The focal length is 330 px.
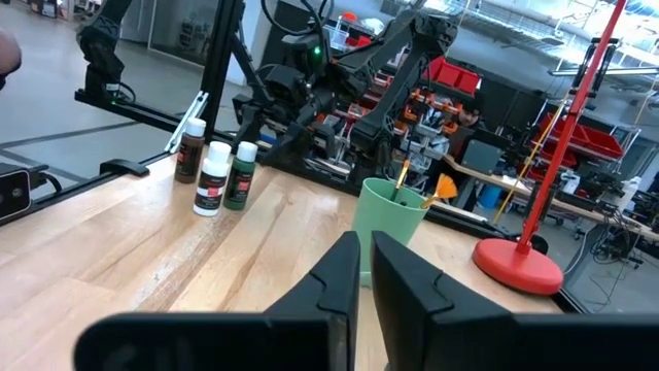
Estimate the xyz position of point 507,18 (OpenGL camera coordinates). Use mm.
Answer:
(2247, 2167, -4233)

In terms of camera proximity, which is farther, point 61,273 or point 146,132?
point 146,132

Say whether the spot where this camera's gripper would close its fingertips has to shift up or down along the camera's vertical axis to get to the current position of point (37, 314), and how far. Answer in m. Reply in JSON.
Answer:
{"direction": "down", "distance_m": 0.077}

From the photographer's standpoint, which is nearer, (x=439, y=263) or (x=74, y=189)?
(x=74, y=189)

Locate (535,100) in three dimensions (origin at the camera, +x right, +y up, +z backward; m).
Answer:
(2.607, 1.115, -4.225)

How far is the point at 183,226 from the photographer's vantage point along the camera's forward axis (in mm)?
417

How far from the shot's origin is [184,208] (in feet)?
1.49

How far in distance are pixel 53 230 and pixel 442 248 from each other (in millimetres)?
563

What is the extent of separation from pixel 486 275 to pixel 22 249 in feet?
2.01

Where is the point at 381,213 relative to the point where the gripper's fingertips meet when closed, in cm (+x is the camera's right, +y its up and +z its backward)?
(4.8, -1.1, -27.7)

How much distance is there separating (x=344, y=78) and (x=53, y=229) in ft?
1.44

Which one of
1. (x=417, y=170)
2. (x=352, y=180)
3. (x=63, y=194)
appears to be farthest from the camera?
(x=417, y=170)

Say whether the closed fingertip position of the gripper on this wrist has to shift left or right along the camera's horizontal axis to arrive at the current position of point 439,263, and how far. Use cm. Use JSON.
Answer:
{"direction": "right", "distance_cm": 17.0}

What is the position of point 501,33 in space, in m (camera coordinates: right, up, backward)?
(2.200, 1.987, -4.271)

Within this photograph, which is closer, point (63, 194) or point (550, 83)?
point (63, 194)

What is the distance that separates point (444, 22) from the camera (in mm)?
652

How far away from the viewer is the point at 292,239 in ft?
1.56

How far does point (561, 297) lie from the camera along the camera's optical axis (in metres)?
0.56

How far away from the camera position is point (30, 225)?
1.088ft

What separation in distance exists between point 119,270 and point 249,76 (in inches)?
18.39

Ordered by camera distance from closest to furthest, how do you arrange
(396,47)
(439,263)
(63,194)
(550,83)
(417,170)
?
(63,194)
(439,263)
(396,47)
(417,170)
(550,83)

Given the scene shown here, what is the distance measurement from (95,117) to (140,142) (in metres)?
0.56

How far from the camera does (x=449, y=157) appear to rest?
2212 millimetres

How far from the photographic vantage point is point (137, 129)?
3092mm

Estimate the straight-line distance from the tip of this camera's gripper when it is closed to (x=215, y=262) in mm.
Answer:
305

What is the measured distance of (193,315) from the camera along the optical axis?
0.04m

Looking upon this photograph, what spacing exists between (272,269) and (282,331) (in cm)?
37.4
